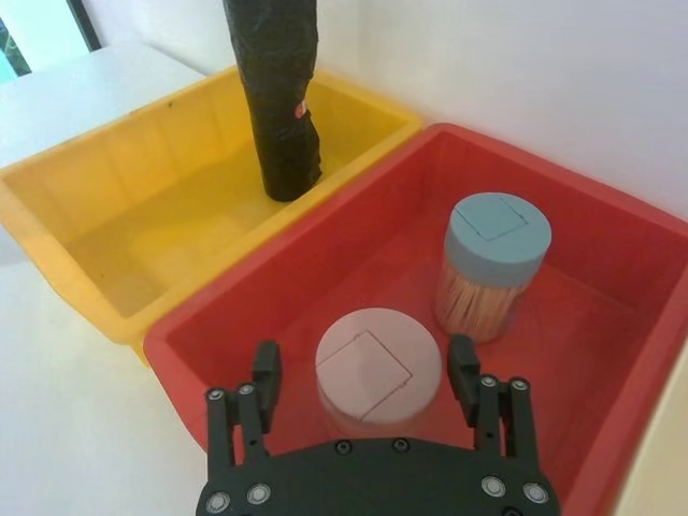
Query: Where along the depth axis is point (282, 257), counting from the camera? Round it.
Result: 23 cm.
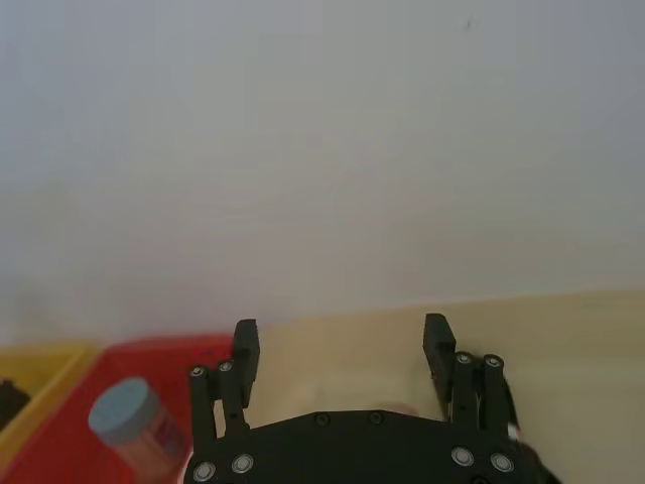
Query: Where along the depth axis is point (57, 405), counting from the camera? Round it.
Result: 42 cm.
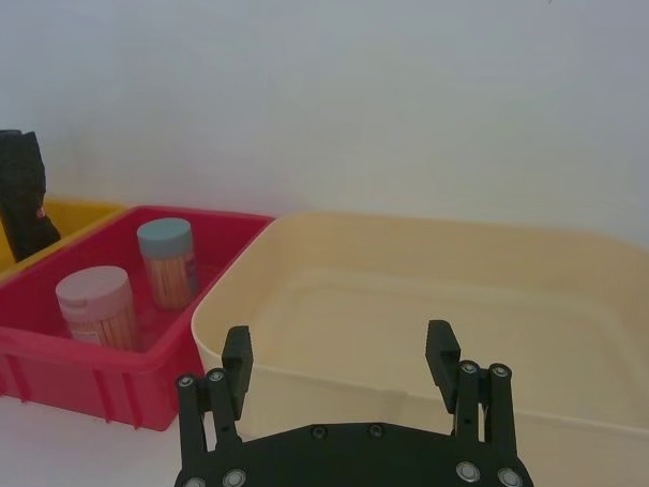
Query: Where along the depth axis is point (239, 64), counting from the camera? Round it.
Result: 43 cm.
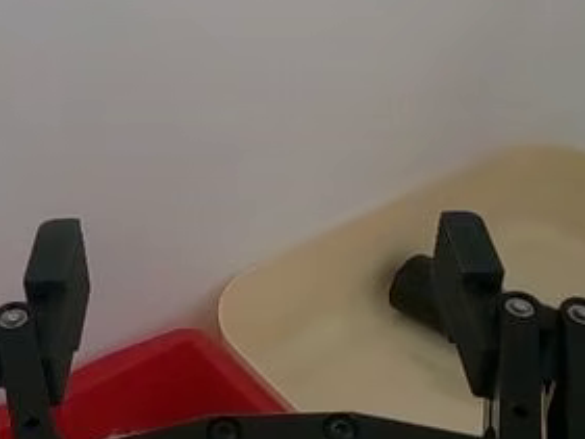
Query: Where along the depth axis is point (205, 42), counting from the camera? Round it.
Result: 42 cm.
